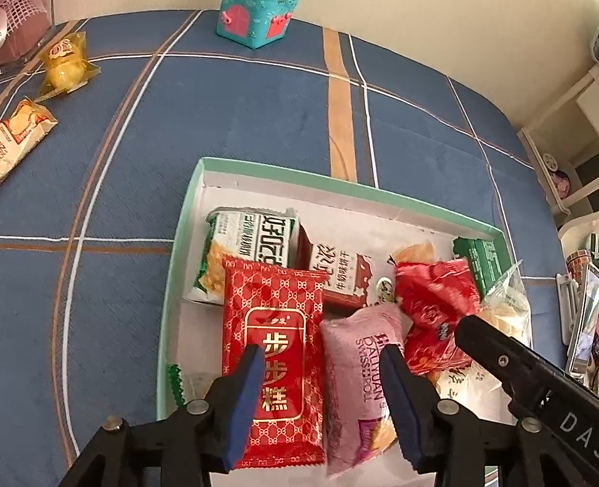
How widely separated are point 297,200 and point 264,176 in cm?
3.5

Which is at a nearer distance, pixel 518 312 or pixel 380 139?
pixel 518 312

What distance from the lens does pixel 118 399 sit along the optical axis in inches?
5.44

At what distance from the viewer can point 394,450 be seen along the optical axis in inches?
6.62

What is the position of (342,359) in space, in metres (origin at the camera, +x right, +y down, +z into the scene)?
(0.022, 0.061, 0.146)

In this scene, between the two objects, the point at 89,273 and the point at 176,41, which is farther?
the point at 176,41

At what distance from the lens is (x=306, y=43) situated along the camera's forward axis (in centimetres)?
34.2

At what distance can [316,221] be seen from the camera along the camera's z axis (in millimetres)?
225

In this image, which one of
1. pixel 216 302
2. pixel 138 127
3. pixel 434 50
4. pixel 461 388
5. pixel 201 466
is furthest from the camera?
pixel 434 50

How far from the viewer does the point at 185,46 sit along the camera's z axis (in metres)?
0.276

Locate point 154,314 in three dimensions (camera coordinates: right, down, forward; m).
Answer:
(-0.093, 0.043, 0.168)

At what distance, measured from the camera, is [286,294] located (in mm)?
152

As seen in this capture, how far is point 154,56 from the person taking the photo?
25.6 centimetres

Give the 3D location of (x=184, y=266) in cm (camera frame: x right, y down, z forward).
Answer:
(-7.2, 1.3, 17.3)

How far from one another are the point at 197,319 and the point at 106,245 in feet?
0.282

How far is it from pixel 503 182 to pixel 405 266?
0.296m

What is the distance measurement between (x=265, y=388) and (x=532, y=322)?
0.324m

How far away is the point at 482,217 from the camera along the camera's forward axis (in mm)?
298

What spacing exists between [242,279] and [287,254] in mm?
38

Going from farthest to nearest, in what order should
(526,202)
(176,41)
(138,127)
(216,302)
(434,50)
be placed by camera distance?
(434,50) → (526,202) → (176,41) → (138,127) → (216,302)

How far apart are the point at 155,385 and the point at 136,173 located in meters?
0.156

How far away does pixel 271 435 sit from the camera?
0.128 m

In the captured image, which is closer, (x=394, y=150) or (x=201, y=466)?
(x=201, y=466)
